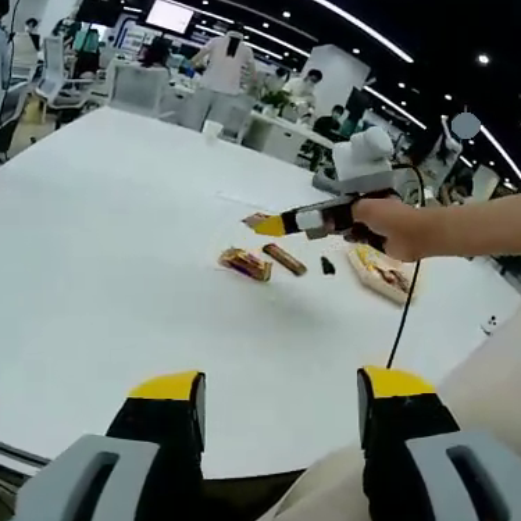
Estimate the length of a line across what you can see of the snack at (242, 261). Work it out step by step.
Real span ≈ 8.0 cm
Edges: (222, 253), (270, 273)
Apparent span = √((270 - 222)² + (273 - 253)²) = 52 px
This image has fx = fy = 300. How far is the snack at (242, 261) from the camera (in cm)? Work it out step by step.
Depth = focal length × real span / apparent span = 300 × 8.0 / 52 = 46.2 cm
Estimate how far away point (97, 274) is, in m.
0.34
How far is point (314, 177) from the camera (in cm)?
108.3
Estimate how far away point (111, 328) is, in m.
0.28
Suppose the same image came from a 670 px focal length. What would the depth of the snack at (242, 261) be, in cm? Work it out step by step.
Depth = focal length × real span / apparent span = 670 × 8.0 / 52 = 103.1 cm
